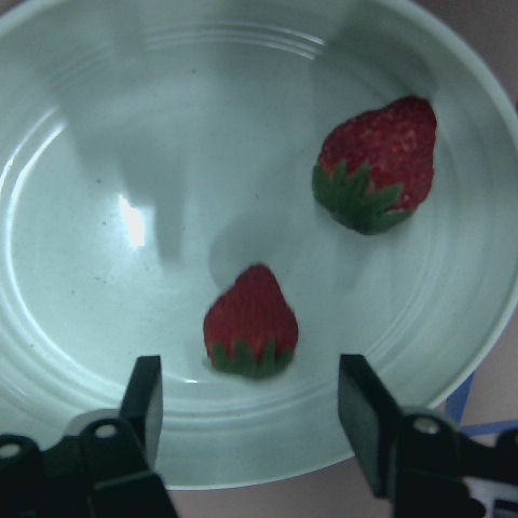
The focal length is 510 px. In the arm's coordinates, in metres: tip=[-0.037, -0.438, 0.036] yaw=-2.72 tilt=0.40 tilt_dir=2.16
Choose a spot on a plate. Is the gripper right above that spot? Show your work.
Plate: pixel (25, 215)
Going straight down, the gripper lands at: (247, 347)
Error right in the image ≈ -0.069 m
Error up in the image ≈ 0.045 m
Image right, in the arm's axes = (cos(yaw), sin(yaw)) = (cos(-2.72), sin(-2.72)) = (-0.912, -0.409)
Image up, in the arm's axes = (-sin(yaw), cos(yaw)) = (0.409, -0.912)
Move = error right · image right + error up · image up = -0.069 · (-0.912, -0.409) + 0.045 · (0.409, -0.912) = (0.081, -0.013) m
New position = tip + move = (-0.037, -0.438) + (0.081, -0.013) = (0.044, -0.451) m
Distance to move = √(0.081² + (-0.013)²) = 0.082 m
Lined up (within 0.02 m)? 0.082 ≥ 0.02, so no
